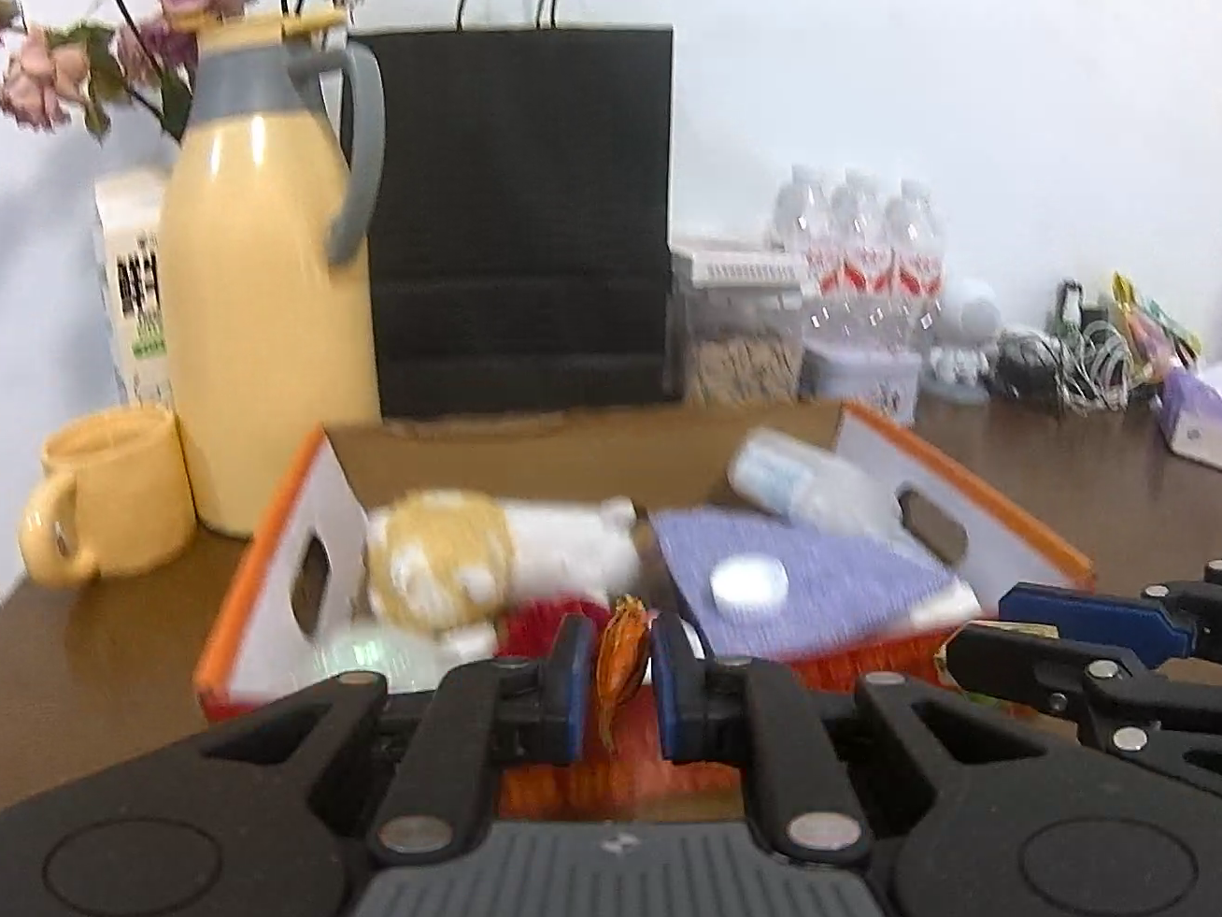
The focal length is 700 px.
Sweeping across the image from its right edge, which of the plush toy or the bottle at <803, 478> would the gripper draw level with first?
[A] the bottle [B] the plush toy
[A] the bottle
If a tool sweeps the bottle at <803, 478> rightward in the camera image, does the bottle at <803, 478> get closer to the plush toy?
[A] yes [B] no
[B] no
